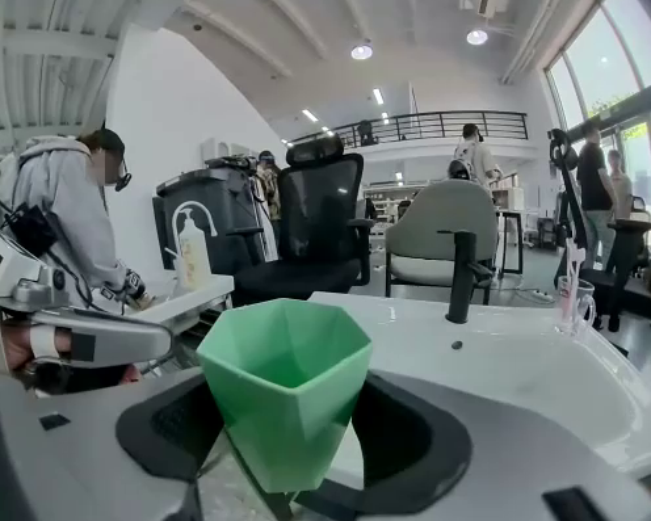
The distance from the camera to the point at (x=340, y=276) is 0.717 m.
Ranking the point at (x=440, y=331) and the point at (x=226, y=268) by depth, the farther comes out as the point at (x=226, y=268).
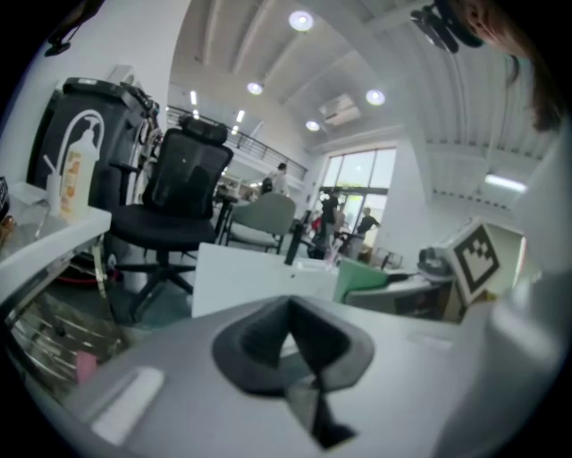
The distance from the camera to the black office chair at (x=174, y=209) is 0.715 m.
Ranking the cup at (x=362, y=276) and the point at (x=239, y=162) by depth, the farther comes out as the point at (x=239, y=162).
